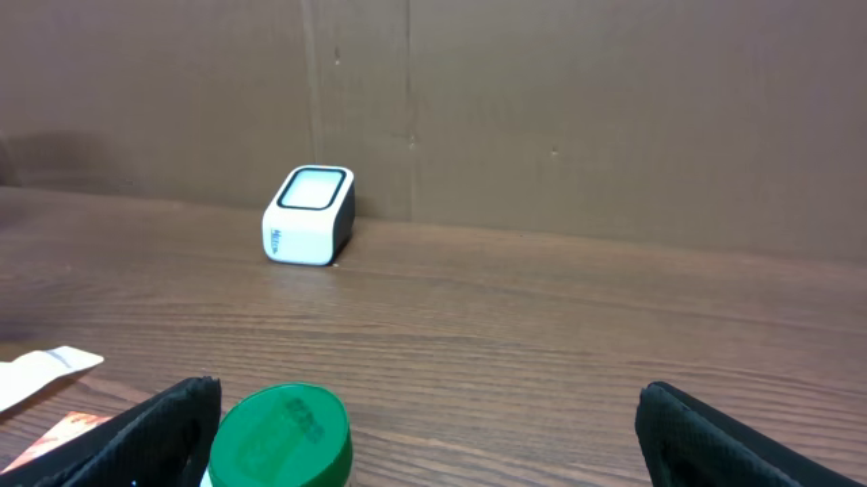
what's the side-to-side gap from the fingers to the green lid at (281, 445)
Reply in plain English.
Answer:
The sideways correction needed to align the end effector with the green lid at (281, 445) is 0.070 m to the left.
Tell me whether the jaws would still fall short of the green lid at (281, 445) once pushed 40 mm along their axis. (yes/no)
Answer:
Yes
